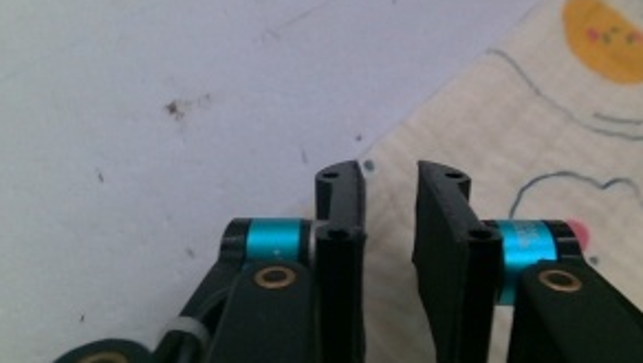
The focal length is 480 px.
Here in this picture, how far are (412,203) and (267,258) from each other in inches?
1.78

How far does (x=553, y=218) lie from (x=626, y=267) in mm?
19

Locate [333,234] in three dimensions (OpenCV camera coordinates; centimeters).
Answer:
(0.2, 0.8, 7.6)

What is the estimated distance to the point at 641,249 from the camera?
110mm

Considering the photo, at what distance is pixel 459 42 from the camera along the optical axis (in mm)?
162

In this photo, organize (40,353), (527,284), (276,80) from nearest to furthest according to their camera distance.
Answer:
(527,284), (40,353), (276,80)

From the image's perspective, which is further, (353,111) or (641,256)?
(353,111)

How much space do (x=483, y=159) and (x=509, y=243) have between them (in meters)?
0.060

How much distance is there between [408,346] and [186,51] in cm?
10.9

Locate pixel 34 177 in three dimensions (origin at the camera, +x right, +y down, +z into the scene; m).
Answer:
(-0.072, -0.001, 0.123)

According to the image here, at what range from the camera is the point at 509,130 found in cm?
14.3

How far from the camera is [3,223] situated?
0.116 meters

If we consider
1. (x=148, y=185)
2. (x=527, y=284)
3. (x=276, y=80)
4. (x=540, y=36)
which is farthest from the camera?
(x=540, y=36)

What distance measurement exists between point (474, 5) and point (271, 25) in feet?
0.246

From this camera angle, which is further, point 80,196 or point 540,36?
point 540,36

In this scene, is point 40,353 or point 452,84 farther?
point 452,84

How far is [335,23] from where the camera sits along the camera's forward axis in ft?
0.530

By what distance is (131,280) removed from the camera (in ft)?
0.366

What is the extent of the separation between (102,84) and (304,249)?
94mm

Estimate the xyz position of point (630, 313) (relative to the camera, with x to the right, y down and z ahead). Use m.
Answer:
(0.044, 0.019, 0.066)

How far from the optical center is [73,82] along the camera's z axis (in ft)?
0.457

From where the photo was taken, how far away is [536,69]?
0.158 metres

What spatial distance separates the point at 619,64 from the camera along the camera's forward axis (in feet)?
0.533
